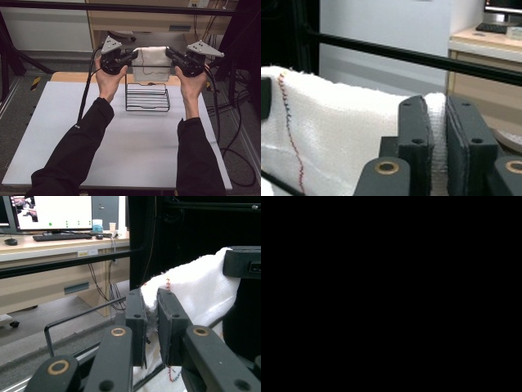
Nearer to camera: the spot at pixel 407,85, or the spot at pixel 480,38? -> The spot at pixel 480,38
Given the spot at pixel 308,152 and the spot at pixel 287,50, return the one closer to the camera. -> The spot at pixel 308,152
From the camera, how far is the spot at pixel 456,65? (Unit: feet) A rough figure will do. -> 3 feet
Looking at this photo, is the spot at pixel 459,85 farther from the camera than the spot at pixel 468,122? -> Yep
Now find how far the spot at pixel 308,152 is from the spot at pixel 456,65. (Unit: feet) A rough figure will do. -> 3 feet
